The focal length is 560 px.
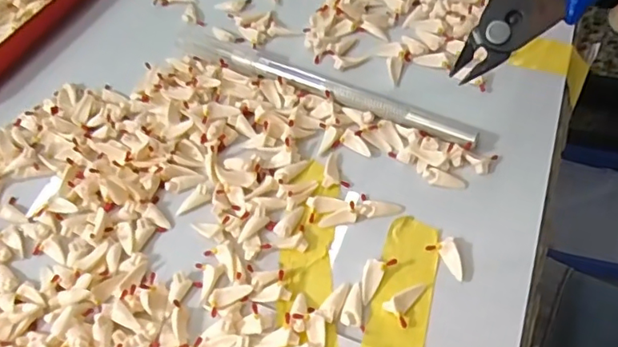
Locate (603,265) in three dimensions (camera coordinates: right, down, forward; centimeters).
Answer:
(48.3, 15.1, 91.2)

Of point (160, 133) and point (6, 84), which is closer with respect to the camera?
point (160, 133)

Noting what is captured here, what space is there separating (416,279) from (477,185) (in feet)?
0.153

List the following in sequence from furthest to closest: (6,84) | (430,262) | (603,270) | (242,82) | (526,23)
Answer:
(603,270) → (6,84) → (242,82) → (430,262) → (526,23)

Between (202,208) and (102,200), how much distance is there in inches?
1.67

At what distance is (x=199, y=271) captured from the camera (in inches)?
8.18

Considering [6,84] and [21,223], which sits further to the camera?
[6,84]

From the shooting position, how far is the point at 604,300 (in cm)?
35.5

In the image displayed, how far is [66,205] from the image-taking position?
223 millimetres

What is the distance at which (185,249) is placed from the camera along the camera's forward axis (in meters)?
0.213

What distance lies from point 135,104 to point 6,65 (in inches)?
3.28

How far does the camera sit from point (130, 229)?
216 millimetres

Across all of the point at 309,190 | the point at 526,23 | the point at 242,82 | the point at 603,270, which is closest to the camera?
the point at 526,23

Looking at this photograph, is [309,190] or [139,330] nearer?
[139,330]

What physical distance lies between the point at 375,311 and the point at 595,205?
940 millimetres

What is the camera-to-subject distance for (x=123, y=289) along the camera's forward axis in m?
0.202

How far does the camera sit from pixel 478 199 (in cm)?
21.3

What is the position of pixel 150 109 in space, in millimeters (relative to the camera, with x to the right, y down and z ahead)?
(-71, -29, 250)

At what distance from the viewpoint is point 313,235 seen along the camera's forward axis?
21.1 centimetres

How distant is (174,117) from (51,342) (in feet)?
0.333

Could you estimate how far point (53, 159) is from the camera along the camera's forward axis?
244 mm

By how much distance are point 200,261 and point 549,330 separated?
0.241 metres

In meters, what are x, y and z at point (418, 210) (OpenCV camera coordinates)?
(0.042, 0.014, 0.212)
